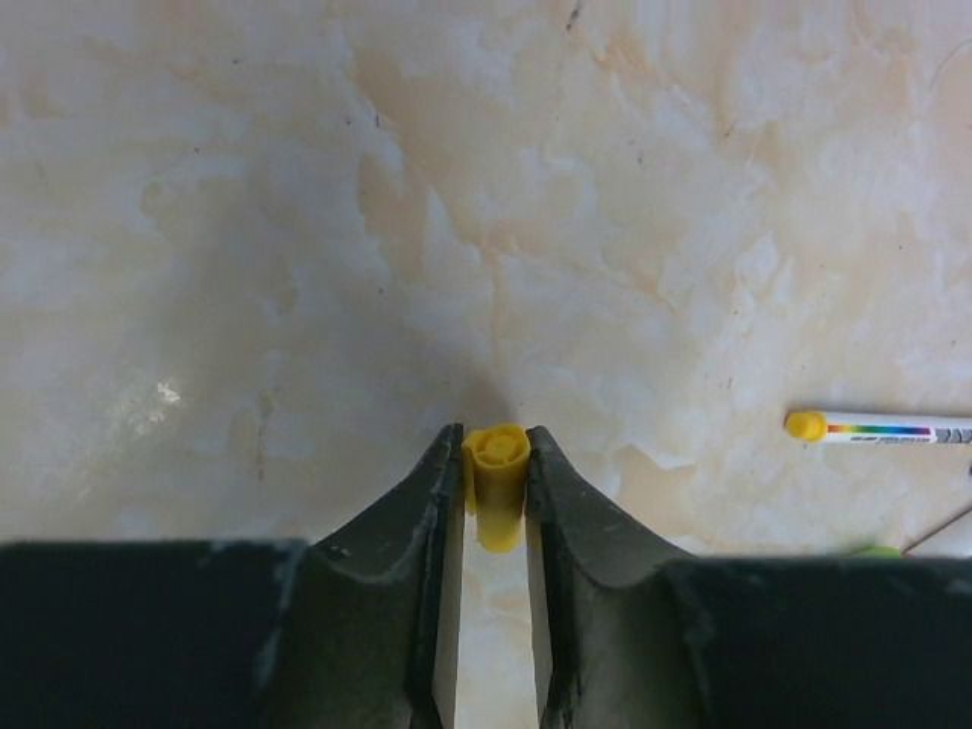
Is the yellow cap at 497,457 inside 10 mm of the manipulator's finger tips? no
